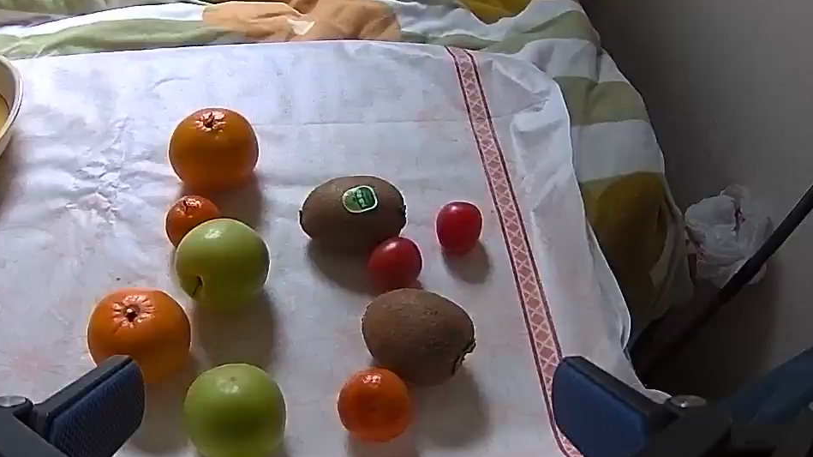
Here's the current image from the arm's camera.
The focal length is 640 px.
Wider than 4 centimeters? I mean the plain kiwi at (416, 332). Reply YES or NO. YES
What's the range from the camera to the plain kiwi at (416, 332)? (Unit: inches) approximately 13.3 inches
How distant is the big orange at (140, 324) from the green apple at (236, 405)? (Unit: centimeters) approximately 7.0 centimeters
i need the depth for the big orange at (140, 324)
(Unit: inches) approximately 12.8 inches
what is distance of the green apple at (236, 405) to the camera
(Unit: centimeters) approximately 29.9 centimeters
